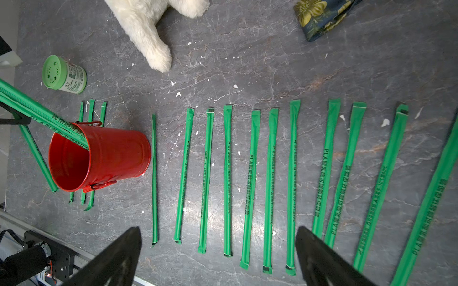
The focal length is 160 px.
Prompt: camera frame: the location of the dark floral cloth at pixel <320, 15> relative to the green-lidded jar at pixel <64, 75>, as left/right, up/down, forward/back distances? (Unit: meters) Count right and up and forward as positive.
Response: +0.470, +0.025, -0.129

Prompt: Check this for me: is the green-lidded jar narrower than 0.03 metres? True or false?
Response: False

